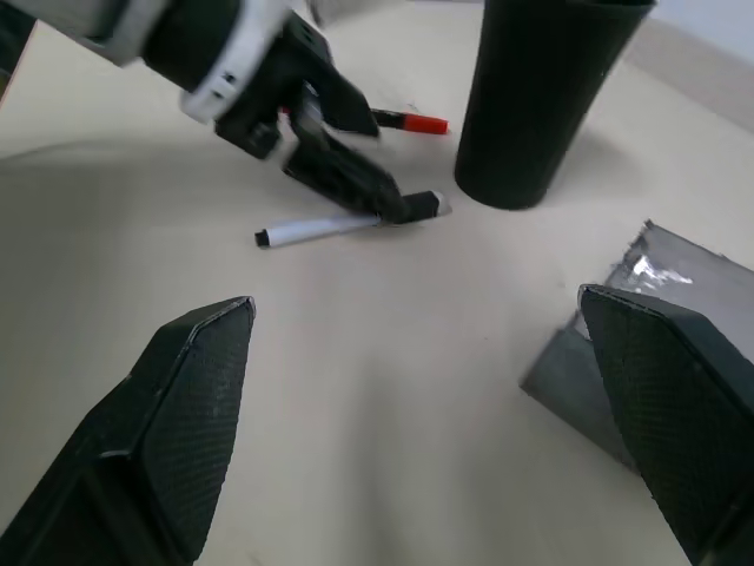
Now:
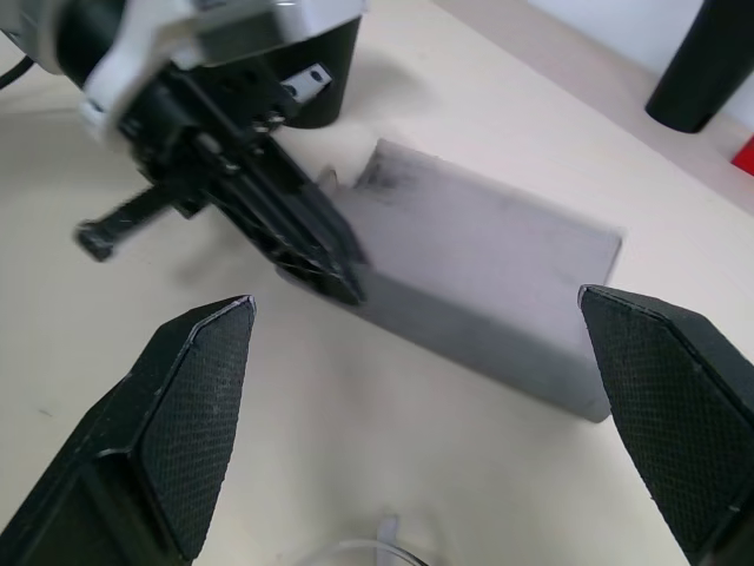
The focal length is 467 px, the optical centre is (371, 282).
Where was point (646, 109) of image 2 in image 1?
out of view
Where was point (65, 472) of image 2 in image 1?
on the gripper
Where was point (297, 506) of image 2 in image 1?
out of view
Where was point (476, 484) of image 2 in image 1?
out of view
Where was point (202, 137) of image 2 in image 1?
moved
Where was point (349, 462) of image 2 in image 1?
out of view
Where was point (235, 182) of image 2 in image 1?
moved
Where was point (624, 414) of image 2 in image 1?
on the gripper
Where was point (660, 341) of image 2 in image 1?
on the gripper
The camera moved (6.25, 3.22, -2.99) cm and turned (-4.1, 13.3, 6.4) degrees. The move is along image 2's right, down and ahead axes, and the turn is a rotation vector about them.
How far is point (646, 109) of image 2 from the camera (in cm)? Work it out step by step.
Same point in image 1: out of view, so can't triangulate
Depth: about 47.5 cm
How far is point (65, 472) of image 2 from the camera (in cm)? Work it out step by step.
Same point in image 1: it moves with the camera, so can't triangulate
Depth: about 5.4 cm
